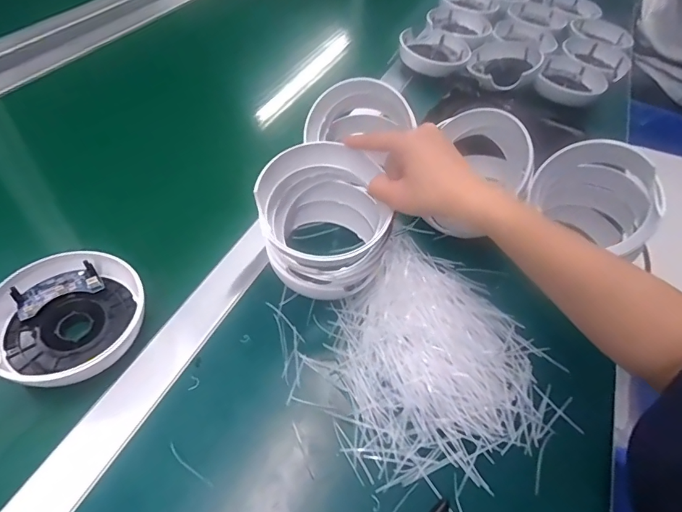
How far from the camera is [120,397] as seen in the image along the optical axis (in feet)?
1.208

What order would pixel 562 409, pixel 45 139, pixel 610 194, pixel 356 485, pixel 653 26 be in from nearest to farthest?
pixel 356 485 → pixel 562 409 → pixel 610 194 → pixel 45 139 → pixel 653 26

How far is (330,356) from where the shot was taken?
1.281 feet

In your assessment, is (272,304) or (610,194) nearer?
(272,304)

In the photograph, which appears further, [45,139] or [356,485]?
[45,139]

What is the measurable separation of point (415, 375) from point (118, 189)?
989 millimetres

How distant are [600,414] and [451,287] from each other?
0.169 m

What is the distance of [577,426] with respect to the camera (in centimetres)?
37.8

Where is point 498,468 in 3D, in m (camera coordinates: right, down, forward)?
(0.125, 0.168, 0.350)

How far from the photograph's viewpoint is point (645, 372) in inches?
12.72

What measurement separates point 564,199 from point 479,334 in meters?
0.226

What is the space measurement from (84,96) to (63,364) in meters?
0.876

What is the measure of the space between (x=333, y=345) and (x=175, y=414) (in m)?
0.140

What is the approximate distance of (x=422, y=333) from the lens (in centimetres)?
40.6

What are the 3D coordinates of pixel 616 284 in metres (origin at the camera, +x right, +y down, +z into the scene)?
(0.200, 0.021, 0.319)

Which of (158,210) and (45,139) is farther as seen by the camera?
(158,210)

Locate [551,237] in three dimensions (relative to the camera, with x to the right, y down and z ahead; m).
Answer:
(0.159, -0.014, 0.330)

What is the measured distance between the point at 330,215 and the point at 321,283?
10.3 cm

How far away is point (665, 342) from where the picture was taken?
1.014 ft

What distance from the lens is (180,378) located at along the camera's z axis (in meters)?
0.364

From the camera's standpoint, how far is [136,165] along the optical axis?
1116 millimetres

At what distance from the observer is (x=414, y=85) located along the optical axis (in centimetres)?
72.8

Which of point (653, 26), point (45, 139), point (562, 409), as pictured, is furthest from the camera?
point (653, 26)
